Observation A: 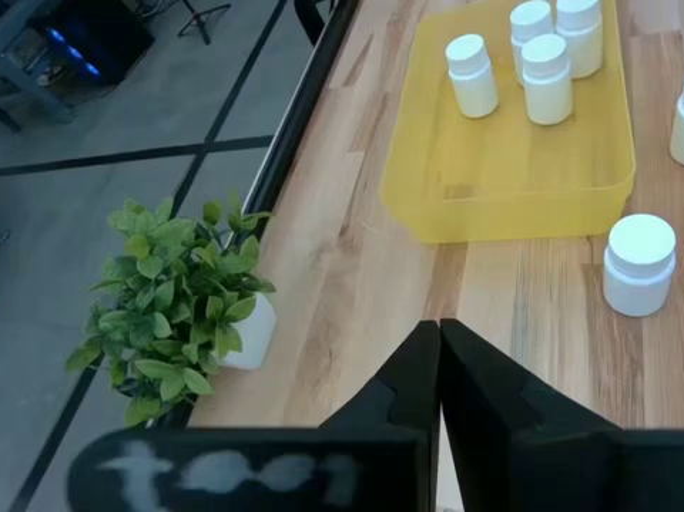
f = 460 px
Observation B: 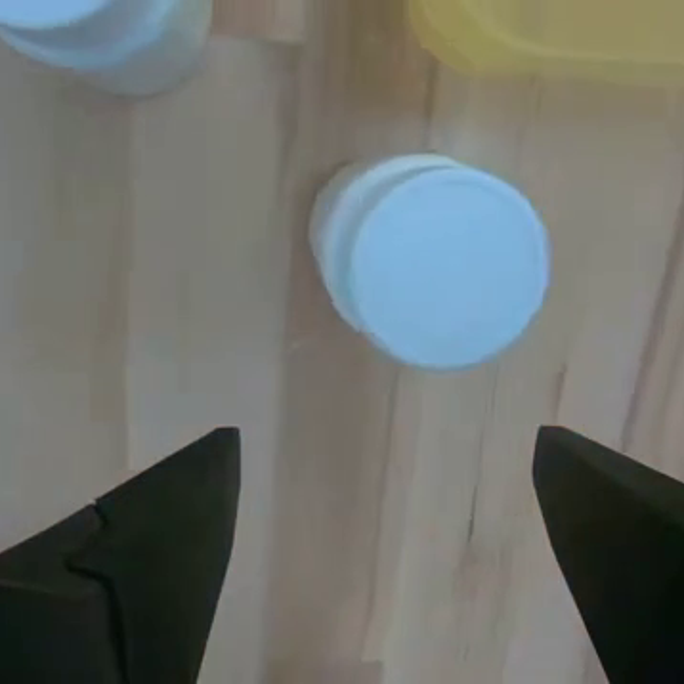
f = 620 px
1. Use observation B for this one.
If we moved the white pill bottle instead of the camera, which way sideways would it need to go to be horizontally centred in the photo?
right
